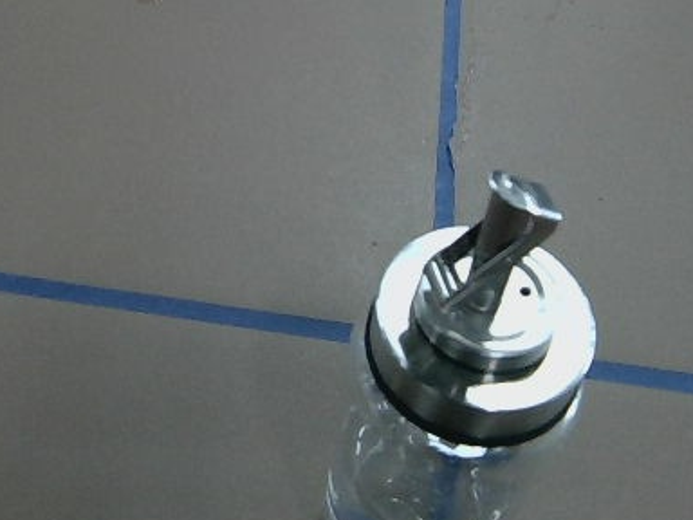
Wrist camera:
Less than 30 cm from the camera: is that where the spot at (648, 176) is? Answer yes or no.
no
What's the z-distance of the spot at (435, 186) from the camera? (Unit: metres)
0.440
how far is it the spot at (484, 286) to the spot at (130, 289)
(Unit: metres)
0.239
